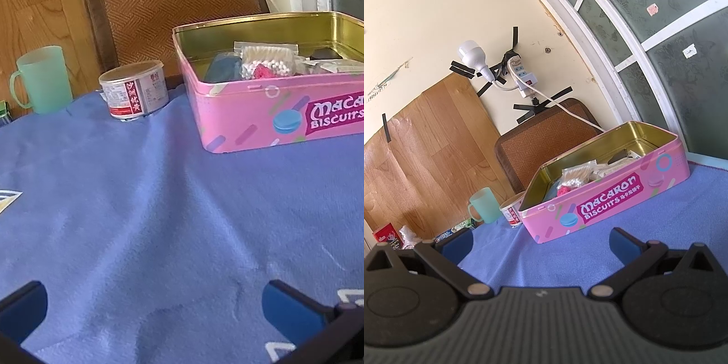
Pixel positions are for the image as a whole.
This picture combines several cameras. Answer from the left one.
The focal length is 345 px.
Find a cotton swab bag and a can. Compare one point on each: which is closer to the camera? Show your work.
Cotton swab bag: at (267, 59), depth ≈ 36.7 cm
Can: at (134, 92), depth ≈ 41.1 cm
Depths: 36.7 < 41.1
Answer: cotton swab bag
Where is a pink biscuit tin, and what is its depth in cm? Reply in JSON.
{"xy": [298, 117], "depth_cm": 29.8}
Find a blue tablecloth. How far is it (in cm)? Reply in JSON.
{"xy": [151, 219], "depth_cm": 26.4}
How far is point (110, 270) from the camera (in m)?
0.23
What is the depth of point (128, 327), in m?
0.20
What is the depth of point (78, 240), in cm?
26.7
